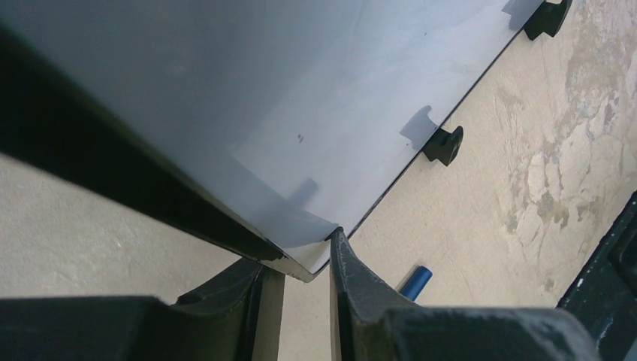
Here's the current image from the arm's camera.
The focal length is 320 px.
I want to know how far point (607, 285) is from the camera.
~328 mm
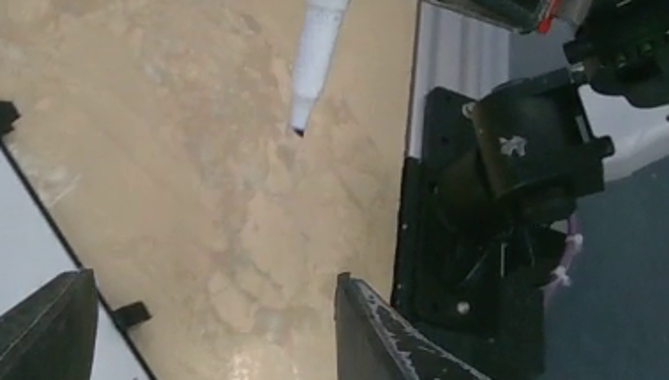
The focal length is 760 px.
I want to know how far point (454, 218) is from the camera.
~566 mm
